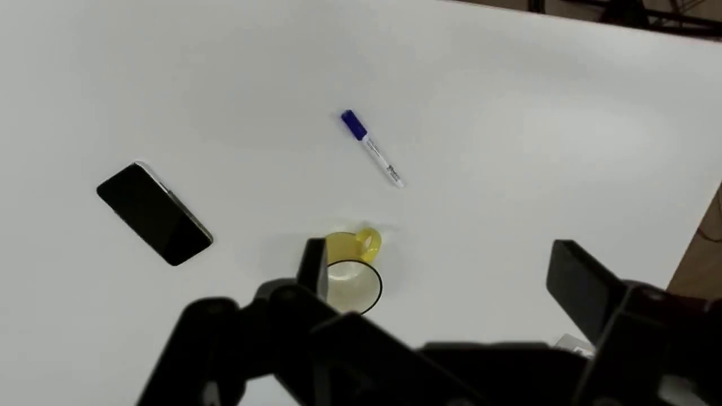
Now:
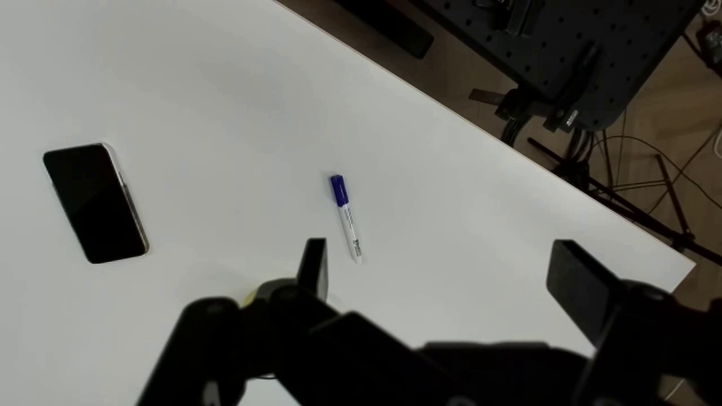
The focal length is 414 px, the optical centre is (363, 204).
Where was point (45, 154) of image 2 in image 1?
[97, 188]
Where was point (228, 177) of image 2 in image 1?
[249, 151]
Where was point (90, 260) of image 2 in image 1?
[170, 264]
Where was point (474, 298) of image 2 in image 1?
[531, 181]
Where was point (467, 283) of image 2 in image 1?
[518, 169]
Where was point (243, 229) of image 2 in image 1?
[283, 194]
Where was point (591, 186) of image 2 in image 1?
[651, 19]
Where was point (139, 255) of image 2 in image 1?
[207, 246]
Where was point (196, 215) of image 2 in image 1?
[238, 195]
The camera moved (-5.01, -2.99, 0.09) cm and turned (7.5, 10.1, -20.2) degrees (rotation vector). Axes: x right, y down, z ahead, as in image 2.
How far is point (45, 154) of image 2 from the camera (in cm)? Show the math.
Match in image 1: (97, 188)
Lens distortion: small
Corrected for the turn = (97, 188) rotated by (-7.5, -10.1, 20.2) degrees = (1, 126)
Parallax in x = 1 − 45 = -44 px
Pixels from centre = 1 − 363 = -362 px
Depth = (focal length × move right − pixels from centre × move ahead) / parallax = (414 × (-5.01) − (-362) × 0.09) / (-44) = (-2074.14 − (-32.58)) / (-44) = -2041.56 / (-44) = 46.4 cm
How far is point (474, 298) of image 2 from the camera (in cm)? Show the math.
Match in image 1: (531, 181)
Lens distortion: small
Corrected for the turn = (531, 181) rotated by (-7.5, -10.1, 20.2) degrees = (442, 279)
Parallax in x = 442 − 474 = -32 px
Pixels from centre = 442 − 363 = 79 px
Depth = (focal length × move right − pixels from centre × move ahead) / parallax = (414 × (-5.01) − 79 × 0.09) / (-32) = (-2074.14 − 7.11) / (-32) = -2081.25 / (-32) = 65.0 cm
